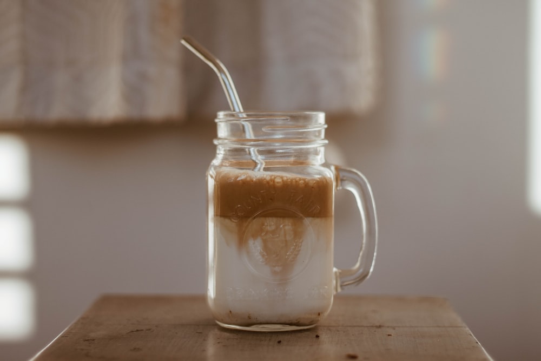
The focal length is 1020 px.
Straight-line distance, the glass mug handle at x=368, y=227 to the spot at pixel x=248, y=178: 9.4 centimetres.
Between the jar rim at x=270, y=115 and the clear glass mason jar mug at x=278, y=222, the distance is 6.6 centimetres.
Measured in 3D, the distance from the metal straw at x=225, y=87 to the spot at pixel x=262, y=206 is 9.0 centimetres.
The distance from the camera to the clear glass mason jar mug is 60.5 centimetres.
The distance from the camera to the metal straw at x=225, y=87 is 64.7 centimetres.
